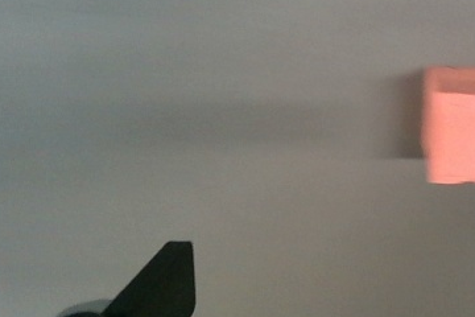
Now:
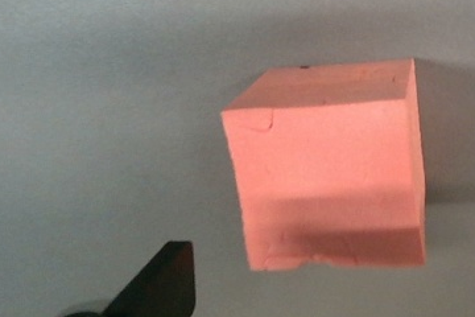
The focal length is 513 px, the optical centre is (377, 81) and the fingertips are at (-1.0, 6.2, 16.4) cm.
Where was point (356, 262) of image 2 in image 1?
out of view
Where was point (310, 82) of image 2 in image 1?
[467, 79]
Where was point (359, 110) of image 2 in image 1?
out of view
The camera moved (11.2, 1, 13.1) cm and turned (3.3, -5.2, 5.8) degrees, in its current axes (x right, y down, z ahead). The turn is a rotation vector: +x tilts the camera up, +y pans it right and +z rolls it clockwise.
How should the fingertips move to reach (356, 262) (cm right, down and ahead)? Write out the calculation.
In image 1: out of view, so can't triangulate
Estimated depth ≈ 17.2 cm
Right of the camera = (x - centre x) · depth / focal length = (356 - 377) · 17.2 / 513 = -0.7 cm
Down from the camera = (y - centre y) · depth / focal length = (262 - 81) · 17.2 / 513 = 6.1 cm
Offset = (right, down, depth) - fingertips = (-0.7, 6.1, 17.2) - (-1.0, 6.2, 16.4) = (0.3, -0.1, 0.8) cm
If I closed now, would that point be between the fingertips? maybe
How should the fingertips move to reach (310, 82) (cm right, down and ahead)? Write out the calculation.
In image 1: (467, 79)
Lens distortion: small
Corrected for the turn = (467, 79) rotated by (-3.3, 5.2, -5.8) degrees = (517, 97)
Parallax in x = 517 - 310 = 207 px
Pixels from centre = 517 - 377 = 140 px
Depth = (focal length · move right - pixels from centre · move ahead) / parallax = (513 · 11.2 - 140 · 13.1) / 207 = (5745.6 - 1834) / 207 = 3911.6 / 207 = 18.9 cm
Right of the camera = (x - centre x) · depth / focal length = (310 - 377) · 18.9 / 513 = -2.5 cm
Down from the camera = (y - centre y) · depth / focal length = (82 - 81) · 18.9 / 513 = 0.0 cm
Offset = (right, down, depth) - fingertips = (-2.5, 0.0, 18.9) - (-1.0, 6.2, 16.4) = (-1.5, -6.2, 2.5) cm
If I closed now, would that point be between the fingertips? no
